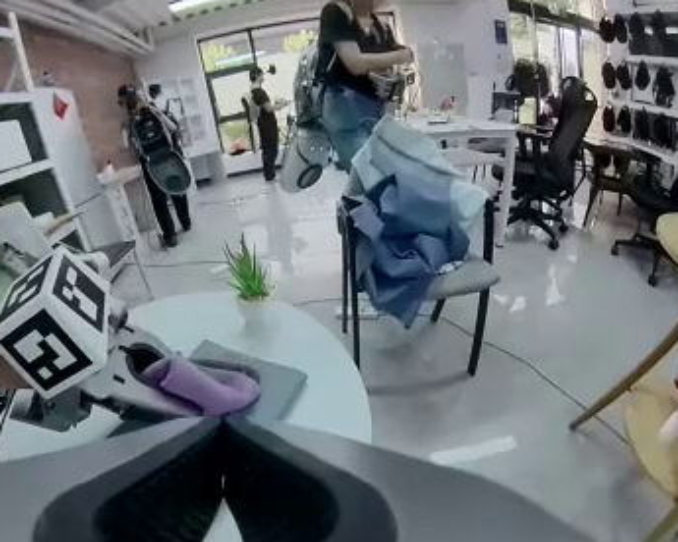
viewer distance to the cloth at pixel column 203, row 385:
24.0 cm
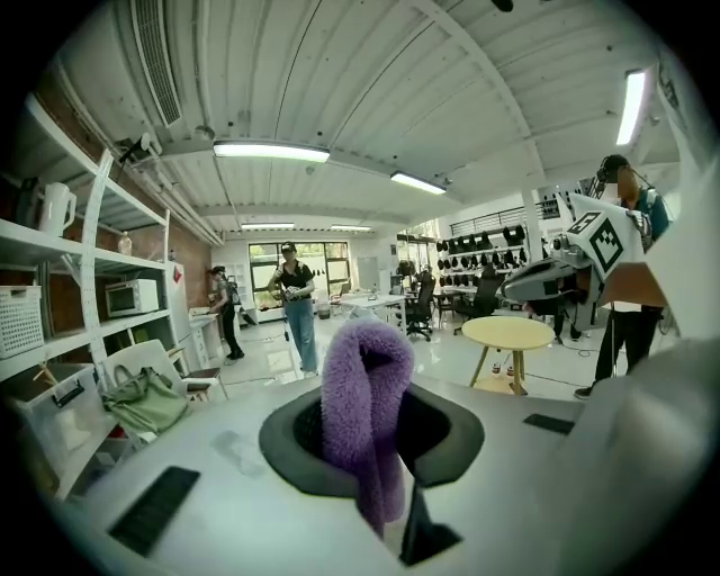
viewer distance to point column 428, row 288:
275.5 cm
